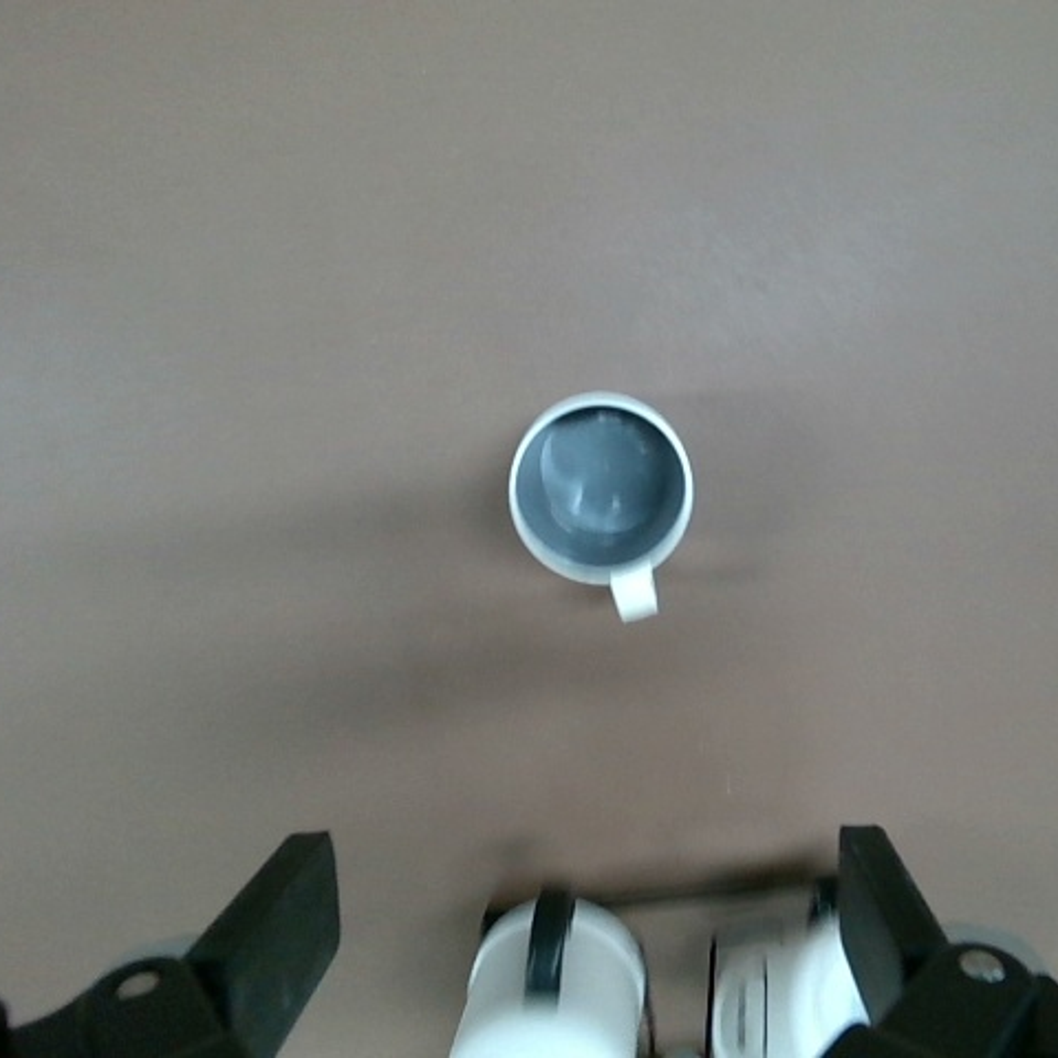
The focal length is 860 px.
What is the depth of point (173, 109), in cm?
43.3
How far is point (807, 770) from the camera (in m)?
0.506
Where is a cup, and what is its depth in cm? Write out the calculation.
Location: (602, 474)
Edges: (568, 578), (634, 400)
Span in the image = sqrt((634 - 568)**2 + (578 - 400)**2) = 190 px
Physical span ~ 9.5 cm
Depth = focal length * physical span / span in the image = 860 * 9.5 / 190 = 43.0 cm
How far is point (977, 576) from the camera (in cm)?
48.4
